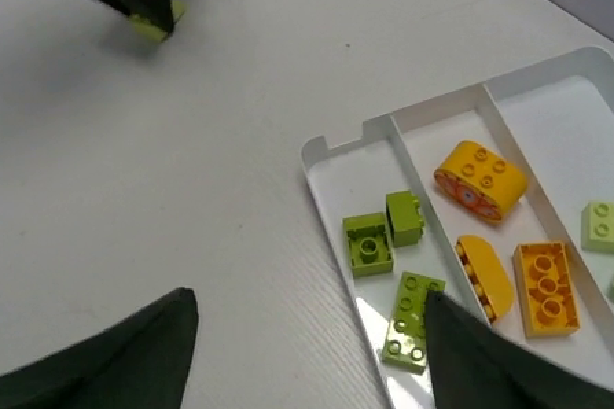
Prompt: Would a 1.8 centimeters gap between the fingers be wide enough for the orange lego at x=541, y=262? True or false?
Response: false

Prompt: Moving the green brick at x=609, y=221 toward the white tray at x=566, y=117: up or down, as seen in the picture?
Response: up

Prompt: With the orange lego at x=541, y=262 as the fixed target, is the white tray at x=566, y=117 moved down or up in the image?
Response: down

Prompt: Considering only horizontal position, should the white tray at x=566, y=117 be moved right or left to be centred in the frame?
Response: left

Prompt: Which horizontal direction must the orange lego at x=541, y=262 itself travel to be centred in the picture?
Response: left

